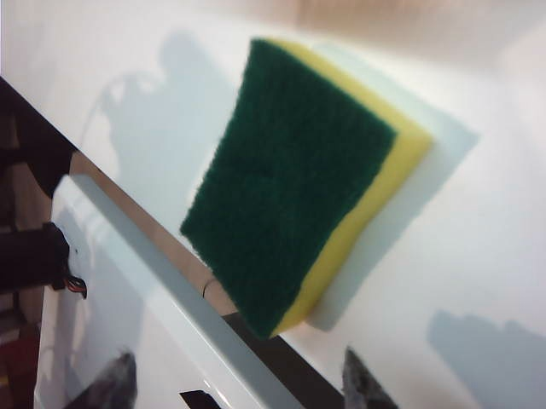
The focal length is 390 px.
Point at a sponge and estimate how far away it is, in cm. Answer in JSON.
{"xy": [316, 152], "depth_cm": 13.2}
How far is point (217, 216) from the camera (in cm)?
17.2
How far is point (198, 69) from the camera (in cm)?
21.8
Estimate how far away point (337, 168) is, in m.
0.126
